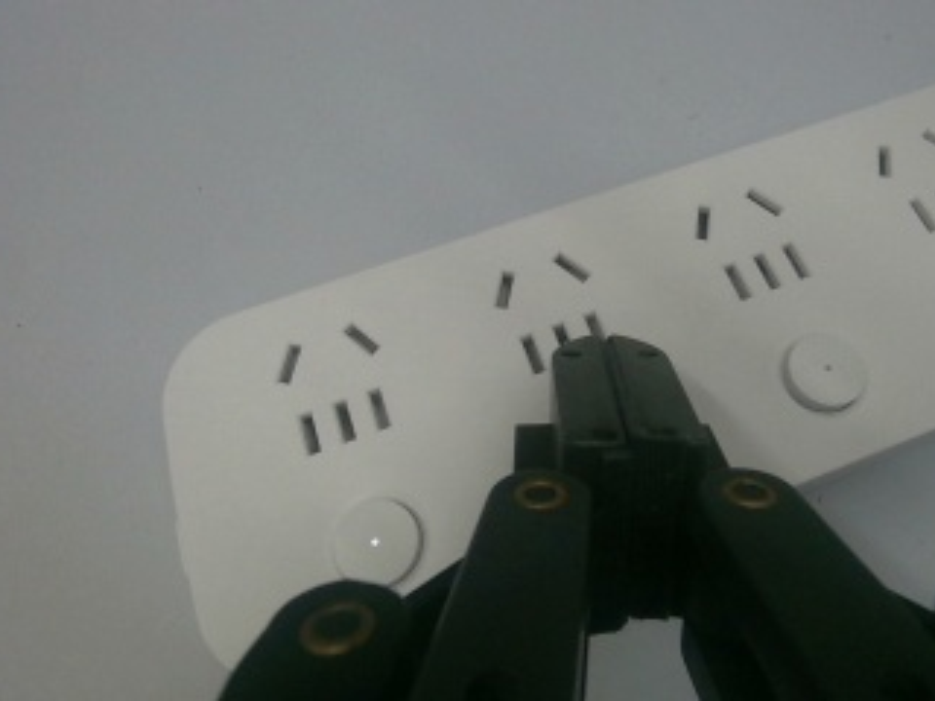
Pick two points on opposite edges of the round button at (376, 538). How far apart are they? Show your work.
Physical span ≈ 1.4 cm
Endpoints: (338, 530), (421, 549)
Span in pixels = sqrt((421 - 338)^2 + (549 - 530)^2) = 85 px
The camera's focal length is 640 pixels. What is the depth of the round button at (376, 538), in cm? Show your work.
Depth = focal length * physical span / span in pixels = 640 * 1.4 / 85 = 10.5 cm
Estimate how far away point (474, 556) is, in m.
0.061
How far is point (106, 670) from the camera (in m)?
0.126
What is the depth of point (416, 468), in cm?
10.9
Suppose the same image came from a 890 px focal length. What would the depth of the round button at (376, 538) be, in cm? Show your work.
Depth = focal length * physical span / span in pixels = 890 * 1.4 / 85 = 14.7 cm
